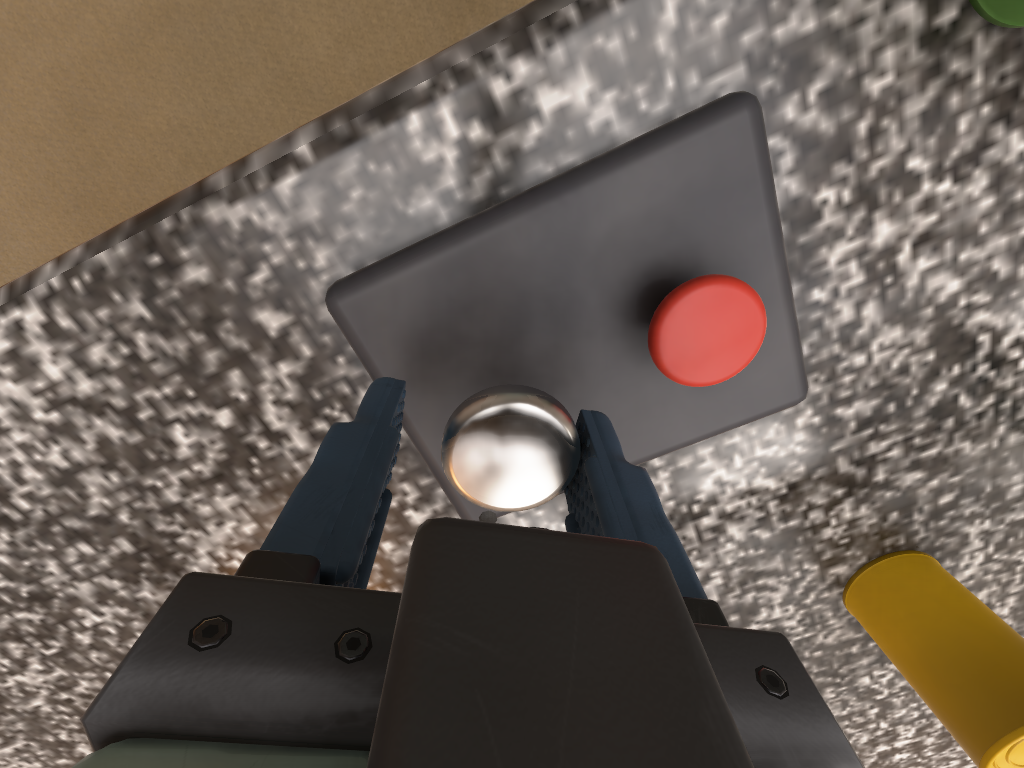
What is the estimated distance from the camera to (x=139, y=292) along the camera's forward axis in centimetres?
18.3

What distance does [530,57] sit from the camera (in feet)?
0.511

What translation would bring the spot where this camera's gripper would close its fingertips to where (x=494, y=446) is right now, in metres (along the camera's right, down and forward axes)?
(0.003, 0.003, -0.020)

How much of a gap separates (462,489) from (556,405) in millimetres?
40

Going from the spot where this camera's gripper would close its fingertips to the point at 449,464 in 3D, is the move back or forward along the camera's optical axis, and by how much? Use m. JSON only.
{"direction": "back", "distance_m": 0.018}

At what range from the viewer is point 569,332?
178 mm

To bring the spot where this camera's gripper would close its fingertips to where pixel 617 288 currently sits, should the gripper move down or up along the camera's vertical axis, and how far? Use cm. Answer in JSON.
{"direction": "up", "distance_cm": 5.1}

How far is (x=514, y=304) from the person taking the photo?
0.564 feet

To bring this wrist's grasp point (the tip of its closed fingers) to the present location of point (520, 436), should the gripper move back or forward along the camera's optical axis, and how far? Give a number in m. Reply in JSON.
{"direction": "back", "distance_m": 0.021}

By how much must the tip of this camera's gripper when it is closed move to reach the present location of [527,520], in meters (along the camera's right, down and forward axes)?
(0.017, 0.057, 0.086)

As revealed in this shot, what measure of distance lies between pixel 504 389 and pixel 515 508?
0.134 feet

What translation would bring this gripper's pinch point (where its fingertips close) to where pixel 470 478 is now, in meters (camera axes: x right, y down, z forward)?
(-0.005, 0.014, -0.016)

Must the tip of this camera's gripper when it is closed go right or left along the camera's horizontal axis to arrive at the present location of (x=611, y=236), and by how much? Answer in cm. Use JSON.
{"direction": "right", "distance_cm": 4.4}

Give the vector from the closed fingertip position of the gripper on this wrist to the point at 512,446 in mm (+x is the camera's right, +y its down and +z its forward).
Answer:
(8, 3, -20)

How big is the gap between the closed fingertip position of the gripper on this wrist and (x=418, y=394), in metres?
0.043

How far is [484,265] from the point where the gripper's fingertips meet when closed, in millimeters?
59

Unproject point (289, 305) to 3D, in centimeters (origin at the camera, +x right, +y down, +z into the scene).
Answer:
(-9.2, -3.3, 18.8)

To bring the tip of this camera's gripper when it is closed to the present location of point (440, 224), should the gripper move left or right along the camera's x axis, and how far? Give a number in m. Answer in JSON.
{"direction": "left", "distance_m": 0.020}

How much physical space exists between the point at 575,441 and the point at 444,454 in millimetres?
40

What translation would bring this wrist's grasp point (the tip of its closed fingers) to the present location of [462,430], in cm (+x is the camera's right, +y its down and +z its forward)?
(-0.6, -0.2, -2.3)
